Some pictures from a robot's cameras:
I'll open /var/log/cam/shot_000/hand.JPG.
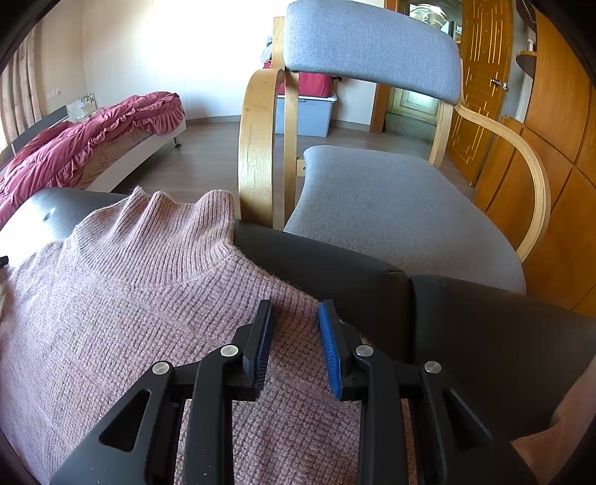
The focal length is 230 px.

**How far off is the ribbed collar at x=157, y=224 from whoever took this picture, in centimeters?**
~16.0 centimeters.

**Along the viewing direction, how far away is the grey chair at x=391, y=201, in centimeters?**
~33.7 centimeters.

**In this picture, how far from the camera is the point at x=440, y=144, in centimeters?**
~47.7 centimeters.

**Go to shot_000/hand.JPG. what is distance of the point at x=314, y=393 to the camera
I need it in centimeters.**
~9.2 centimeters.

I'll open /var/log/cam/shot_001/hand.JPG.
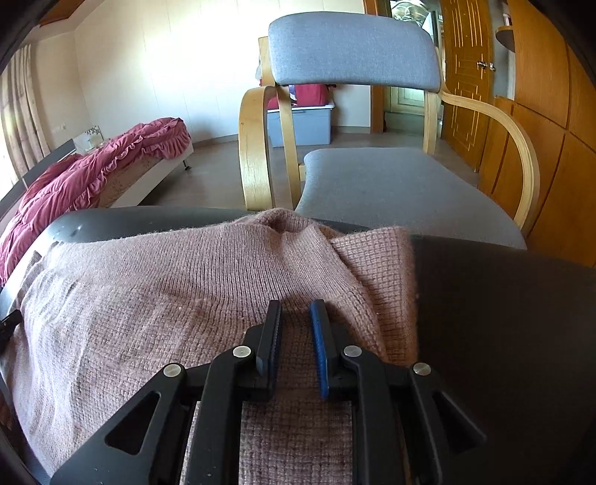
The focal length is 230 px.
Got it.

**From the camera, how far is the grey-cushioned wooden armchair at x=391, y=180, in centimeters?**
~38.5 centimeters.

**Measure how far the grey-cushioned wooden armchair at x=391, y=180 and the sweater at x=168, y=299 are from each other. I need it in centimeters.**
~40.2 centimeters.

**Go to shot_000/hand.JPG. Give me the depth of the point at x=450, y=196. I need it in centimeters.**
~36.8 centimeters.

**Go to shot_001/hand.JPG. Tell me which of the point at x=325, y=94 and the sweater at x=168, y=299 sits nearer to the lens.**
The sweater at x=168, y=299.

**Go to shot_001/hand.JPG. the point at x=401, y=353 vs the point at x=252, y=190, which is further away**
The point at x=252, y=190.

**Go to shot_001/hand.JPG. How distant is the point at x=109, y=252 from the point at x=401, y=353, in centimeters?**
~21.5 centimeters.

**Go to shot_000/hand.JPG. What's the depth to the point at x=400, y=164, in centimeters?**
~44.0 centimeters.

